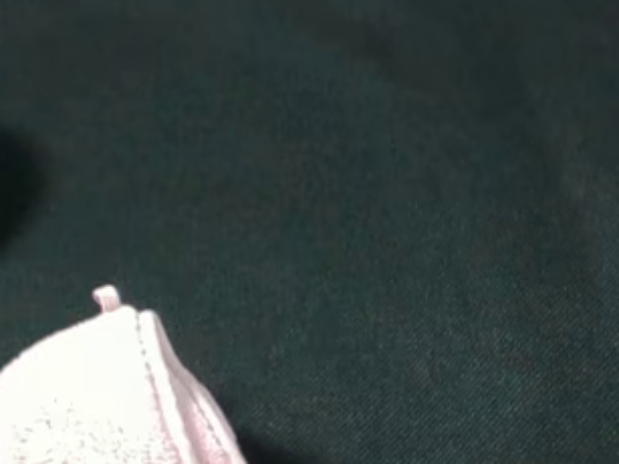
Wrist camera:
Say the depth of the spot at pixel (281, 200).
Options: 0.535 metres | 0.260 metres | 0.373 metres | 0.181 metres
0.535 metres
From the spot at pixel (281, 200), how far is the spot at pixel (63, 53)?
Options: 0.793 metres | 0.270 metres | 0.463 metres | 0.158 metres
0.158 metres
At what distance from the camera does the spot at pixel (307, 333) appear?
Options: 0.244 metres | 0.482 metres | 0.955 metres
0.482 metres
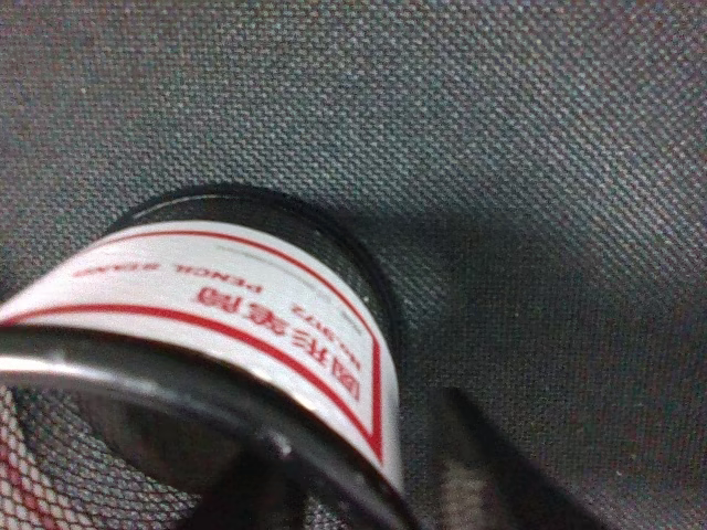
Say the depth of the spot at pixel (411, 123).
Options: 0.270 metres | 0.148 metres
0.148 metres
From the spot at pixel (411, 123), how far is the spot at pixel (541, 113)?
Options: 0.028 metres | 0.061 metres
0.028 metres
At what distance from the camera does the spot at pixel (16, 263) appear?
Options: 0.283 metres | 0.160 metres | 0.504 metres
0.160 metres
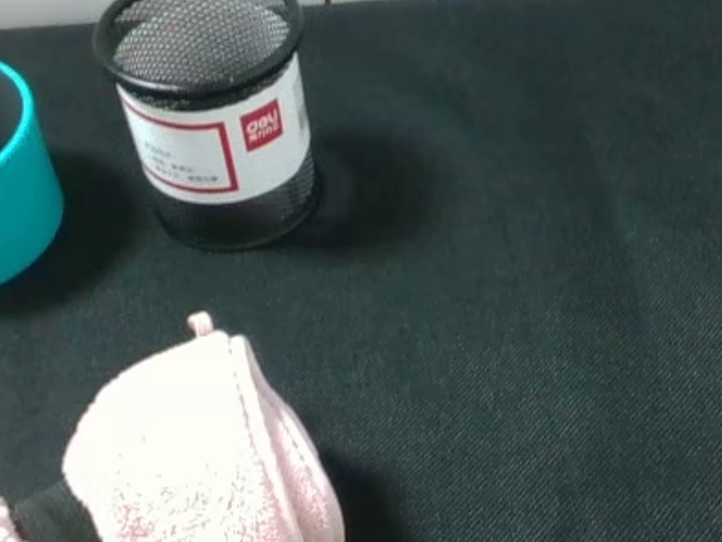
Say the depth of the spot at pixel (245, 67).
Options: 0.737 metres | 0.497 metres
0.497 metres
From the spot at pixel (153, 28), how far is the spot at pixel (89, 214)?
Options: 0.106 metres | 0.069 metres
0.106 metres
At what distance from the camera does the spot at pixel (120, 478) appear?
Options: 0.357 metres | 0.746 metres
0.357 metres
